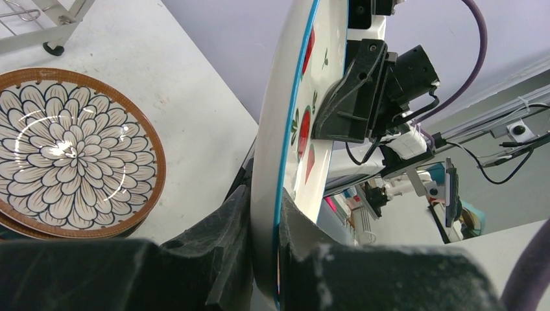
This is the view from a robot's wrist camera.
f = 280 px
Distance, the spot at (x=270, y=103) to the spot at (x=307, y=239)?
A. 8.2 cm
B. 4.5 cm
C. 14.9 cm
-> B. 4.5 cm
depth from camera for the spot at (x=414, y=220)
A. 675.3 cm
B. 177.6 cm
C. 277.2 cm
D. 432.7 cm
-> C. 277.2 cm
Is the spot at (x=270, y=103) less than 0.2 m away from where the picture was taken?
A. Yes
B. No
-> A. Yes
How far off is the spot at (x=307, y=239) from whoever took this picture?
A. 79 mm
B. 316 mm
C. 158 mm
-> A. 79 mm
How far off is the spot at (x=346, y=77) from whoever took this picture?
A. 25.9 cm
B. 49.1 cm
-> A. 25.9 cm
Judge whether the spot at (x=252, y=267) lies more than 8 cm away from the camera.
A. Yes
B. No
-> A. Yes
